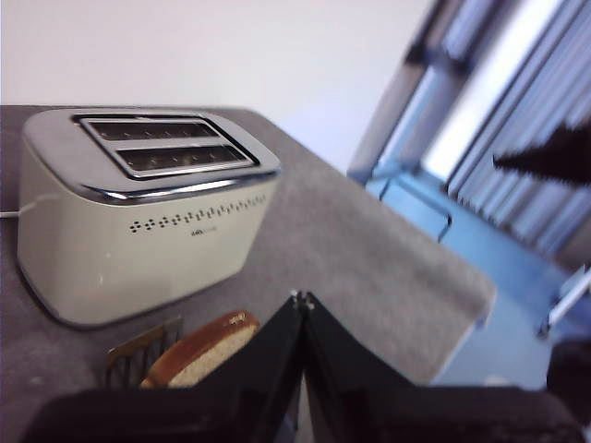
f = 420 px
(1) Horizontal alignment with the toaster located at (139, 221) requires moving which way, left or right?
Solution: left
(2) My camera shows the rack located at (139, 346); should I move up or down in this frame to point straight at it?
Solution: down
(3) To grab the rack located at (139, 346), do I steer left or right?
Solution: left
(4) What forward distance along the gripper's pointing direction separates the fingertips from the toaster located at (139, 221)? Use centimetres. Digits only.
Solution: 23.8
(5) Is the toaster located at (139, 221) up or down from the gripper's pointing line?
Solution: down
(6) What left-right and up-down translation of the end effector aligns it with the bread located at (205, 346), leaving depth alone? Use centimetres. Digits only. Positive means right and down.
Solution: [-7.2, +12.2]
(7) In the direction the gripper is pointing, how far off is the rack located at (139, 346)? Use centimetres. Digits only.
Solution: 25.2
